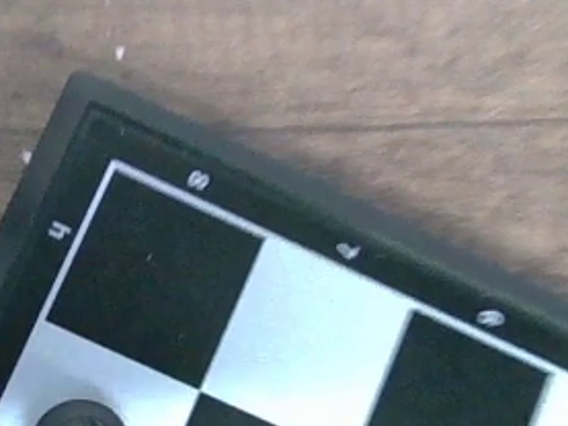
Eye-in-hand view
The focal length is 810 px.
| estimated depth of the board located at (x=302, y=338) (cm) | 15.4 |
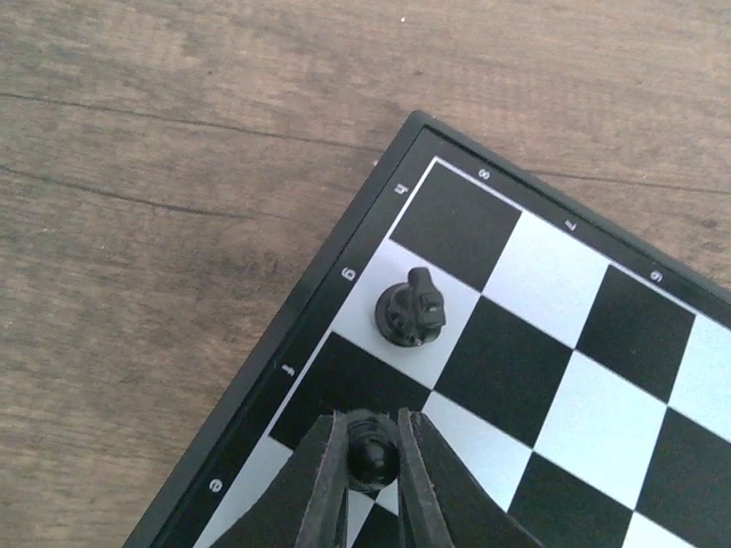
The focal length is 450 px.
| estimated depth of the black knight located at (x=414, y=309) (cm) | 10.0 |
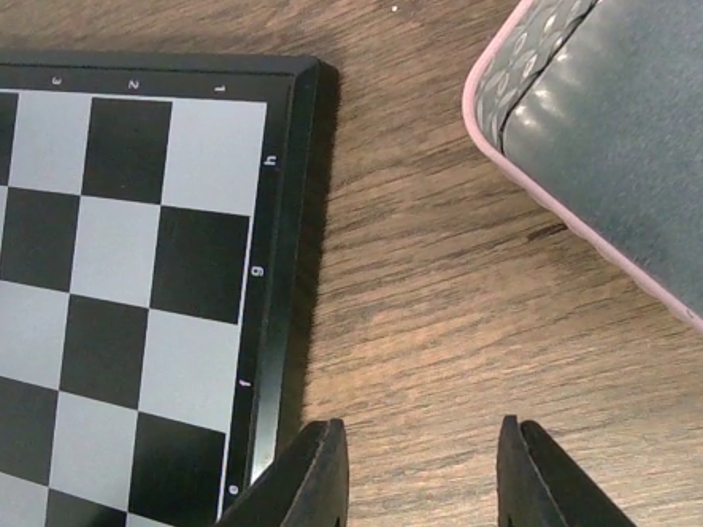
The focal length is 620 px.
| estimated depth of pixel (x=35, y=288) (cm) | 21.3 |
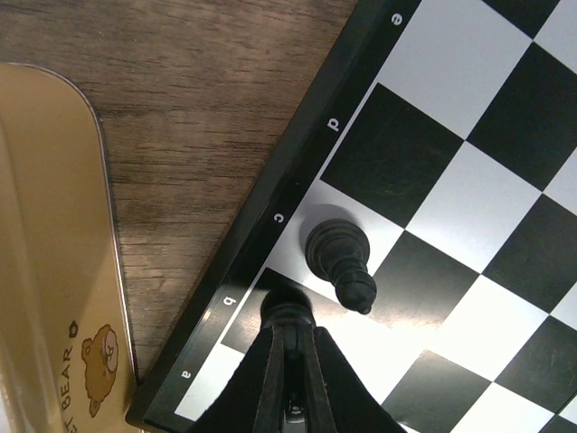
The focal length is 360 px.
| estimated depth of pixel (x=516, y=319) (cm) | 12.0 |
